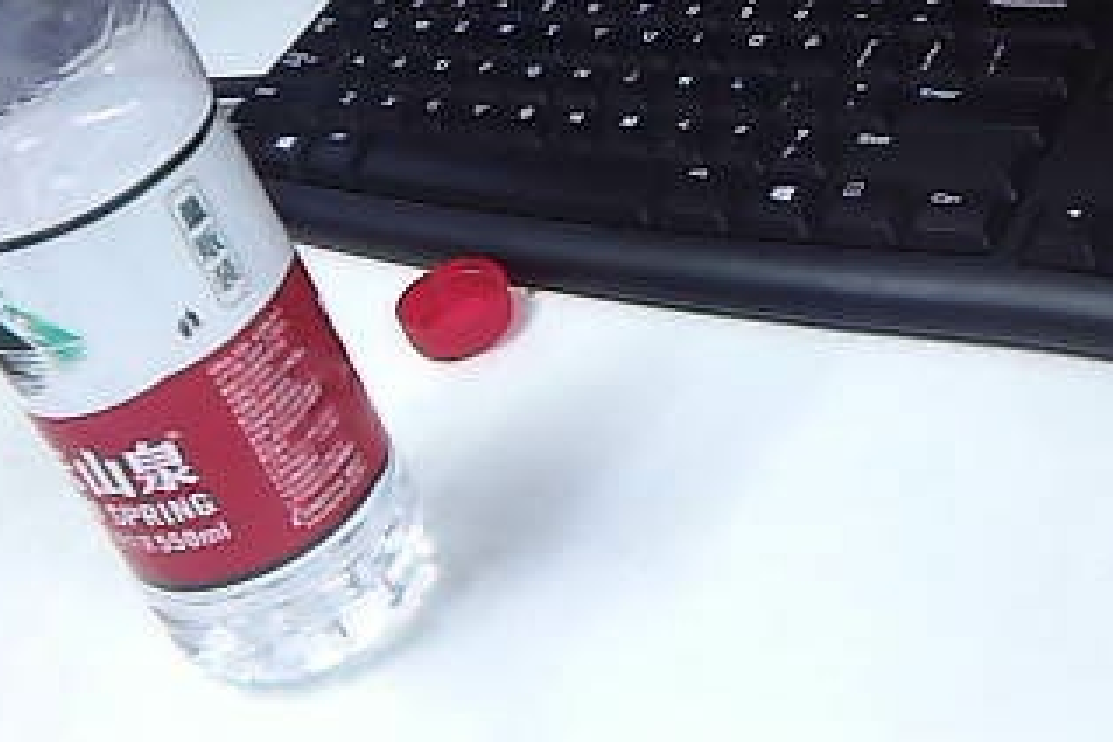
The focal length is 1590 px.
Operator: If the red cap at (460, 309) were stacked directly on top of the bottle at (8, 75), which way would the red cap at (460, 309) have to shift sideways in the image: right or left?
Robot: left
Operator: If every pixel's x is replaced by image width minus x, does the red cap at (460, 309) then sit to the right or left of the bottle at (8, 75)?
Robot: left
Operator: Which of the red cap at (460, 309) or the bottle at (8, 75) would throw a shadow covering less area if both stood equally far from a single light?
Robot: the red cap
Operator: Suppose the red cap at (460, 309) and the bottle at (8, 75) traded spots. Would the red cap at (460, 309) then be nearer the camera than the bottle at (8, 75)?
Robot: yes
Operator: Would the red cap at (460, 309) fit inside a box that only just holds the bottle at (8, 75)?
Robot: yes
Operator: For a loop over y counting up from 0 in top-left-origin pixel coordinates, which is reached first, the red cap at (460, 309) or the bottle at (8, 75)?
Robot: the bottle
